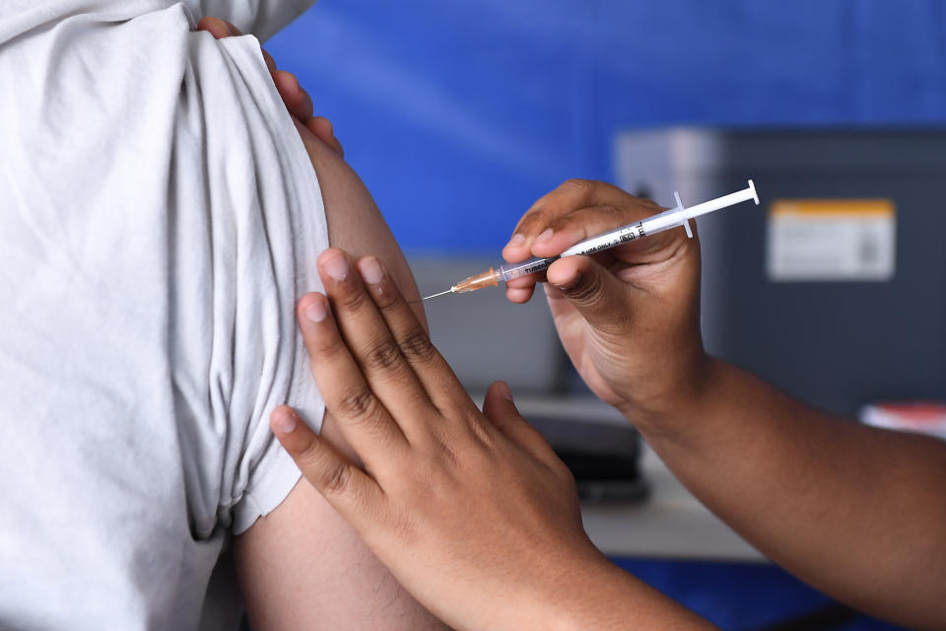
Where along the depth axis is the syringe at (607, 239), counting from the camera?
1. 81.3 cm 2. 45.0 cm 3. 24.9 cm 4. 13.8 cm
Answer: 2
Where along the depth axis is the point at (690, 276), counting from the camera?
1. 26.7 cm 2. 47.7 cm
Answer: 2
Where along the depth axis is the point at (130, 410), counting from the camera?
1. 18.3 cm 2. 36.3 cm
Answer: 2
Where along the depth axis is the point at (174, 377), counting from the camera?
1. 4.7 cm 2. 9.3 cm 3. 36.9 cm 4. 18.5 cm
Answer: 3
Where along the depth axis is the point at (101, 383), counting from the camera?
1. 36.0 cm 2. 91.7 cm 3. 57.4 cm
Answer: 1
